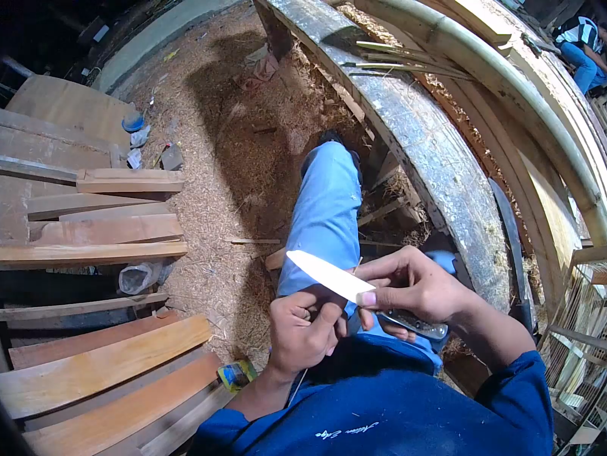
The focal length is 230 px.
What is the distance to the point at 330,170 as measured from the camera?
0.42 meters

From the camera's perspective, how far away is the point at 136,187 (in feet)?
2.95

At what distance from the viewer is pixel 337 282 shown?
22.2cm

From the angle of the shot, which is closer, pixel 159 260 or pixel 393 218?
pixel 393 218

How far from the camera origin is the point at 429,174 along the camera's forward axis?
1.112ft

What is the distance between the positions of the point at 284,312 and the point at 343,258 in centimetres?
22.1

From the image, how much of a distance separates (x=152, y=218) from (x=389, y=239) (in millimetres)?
971

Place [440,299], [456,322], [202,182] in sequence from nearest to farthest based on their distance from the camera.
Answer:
[440,299], [456,322], [202,182]

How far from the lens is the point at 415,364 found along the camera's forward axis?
362 mm

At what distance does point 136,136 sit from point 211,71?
669mm

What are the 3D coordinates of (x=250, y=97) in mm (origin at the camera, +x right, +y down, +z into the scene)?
(-293, -700, 1094)

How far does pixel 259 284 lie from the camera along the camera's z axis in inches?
35.46

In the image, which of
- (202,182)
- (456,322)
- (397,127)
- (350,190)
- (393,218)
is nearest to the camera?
(456,322)

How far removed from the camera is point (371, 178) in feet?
2.71

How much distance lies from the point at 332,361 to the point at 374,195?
2.003ft

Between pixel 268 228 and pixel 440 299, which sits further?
pixel 268 228

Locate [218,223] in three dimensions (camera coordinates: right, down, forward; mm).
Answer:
(-371, -18, 968)

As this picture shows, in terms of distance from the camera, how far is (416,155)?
0.35 meters

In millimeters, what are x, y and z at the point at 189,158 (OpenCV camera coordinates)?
(-590, -352, 1058)

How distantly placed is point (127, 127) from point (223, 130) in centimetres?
106.1

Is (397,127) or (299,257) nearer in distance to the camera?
(299,257)

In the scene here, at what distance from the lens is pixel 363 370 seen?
34.9 cm

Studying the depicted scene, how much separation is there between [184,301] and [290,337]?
0.92 metres
